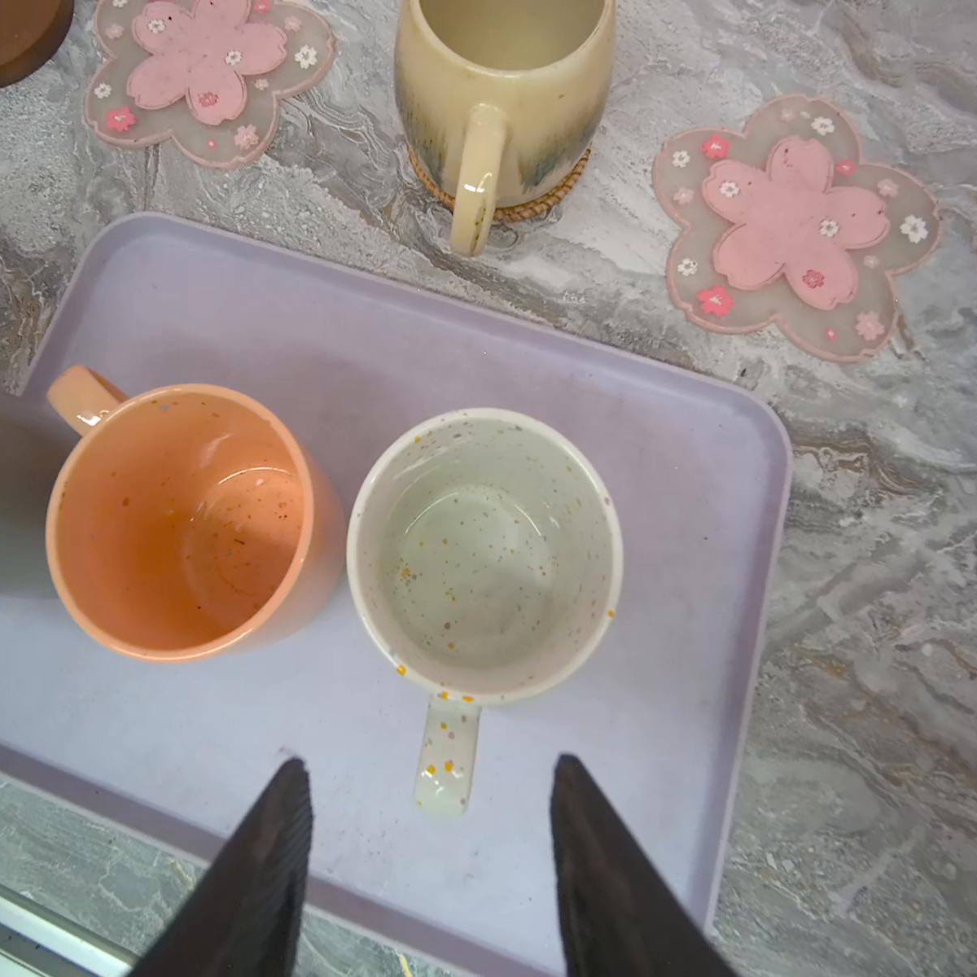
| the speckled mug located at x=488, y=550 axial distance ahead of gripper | 0.160m |
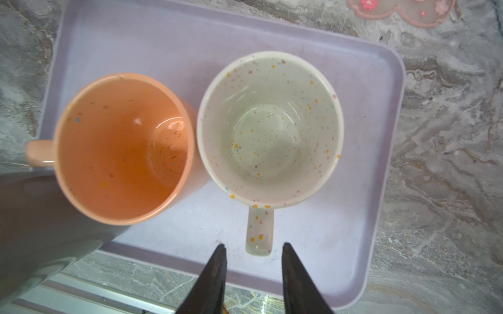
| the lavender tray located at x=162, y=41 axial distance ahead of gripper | 0.174m |
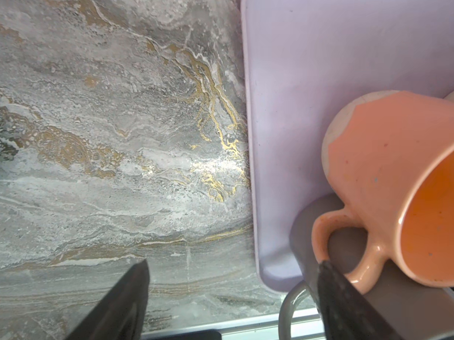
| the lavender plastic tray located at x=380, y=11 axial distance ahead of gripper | 0.133m |
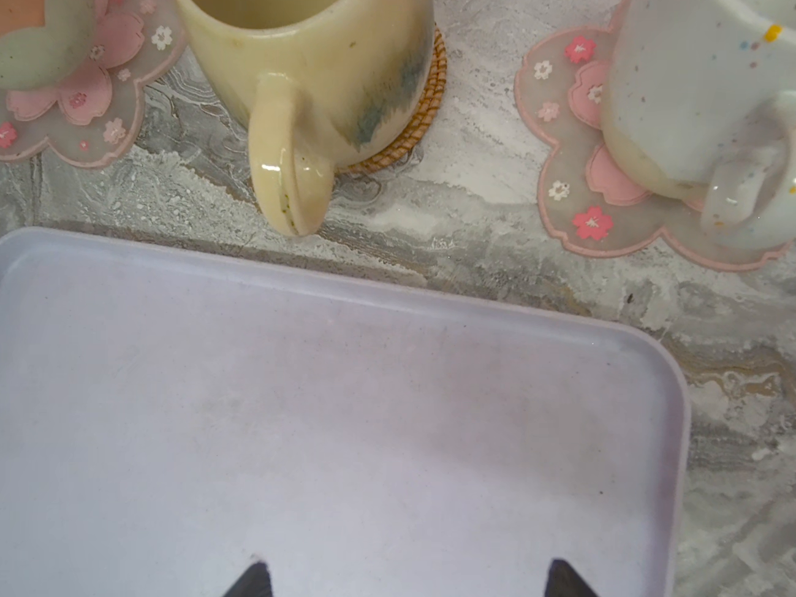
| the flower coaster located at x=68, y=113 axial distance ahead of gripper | 0.229m |
